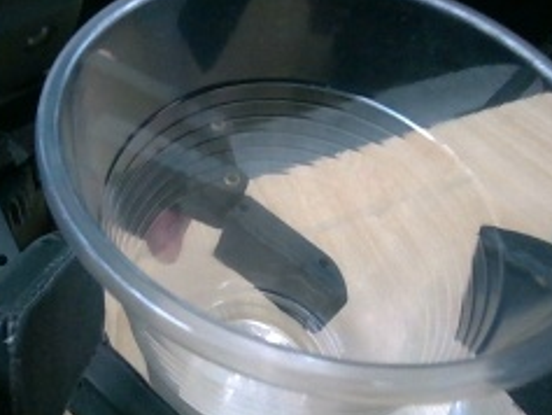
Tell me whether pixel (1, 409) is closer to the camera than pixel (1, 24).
yes
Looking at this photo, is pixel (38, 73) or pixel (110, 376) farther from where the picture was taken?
pixel (38, 73)
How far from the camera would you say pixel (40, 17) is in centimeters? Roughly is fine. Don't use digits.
thirteen centimetres
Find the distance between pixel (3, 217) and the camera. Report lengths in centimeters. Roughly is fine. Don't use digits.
thirteen centimetres
